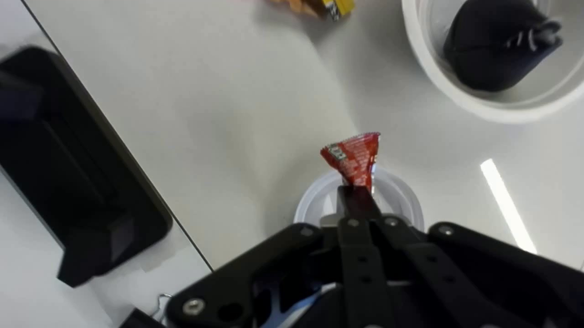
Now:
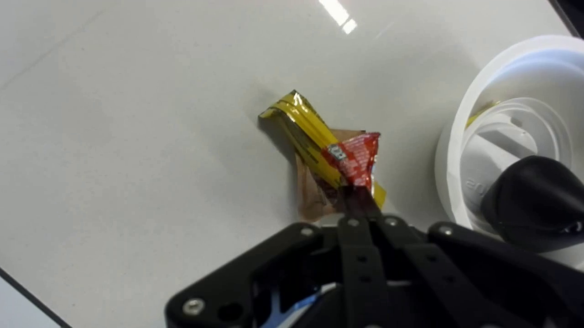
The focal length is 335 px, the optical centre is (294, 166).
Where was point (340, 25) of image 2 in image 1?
out of view
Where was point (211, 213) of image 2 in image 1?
out of view
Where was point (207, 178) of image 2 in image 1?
out of view
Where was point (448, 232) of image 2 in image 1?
on the gripper
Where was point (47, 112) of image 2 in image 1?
out of view
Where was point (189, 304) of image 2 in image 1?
on the gripper
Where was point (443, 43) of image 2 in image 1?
out of view
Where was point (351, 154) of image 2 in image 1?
moved
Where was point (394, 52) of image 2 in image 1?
out of view
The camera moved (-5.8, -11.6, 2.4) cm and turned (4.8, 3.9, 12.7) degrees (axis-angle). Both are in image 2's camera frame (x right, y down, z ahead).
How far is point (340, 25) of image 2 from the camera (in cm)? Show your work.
In image 1: out of view, so can't triangulate
Estimated depth ≈ 21.7 cm
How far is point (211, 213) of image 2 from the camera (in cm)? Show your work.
In image 1: out of view, so can't triangulate
Estimated depth ≈ 19.8 cm
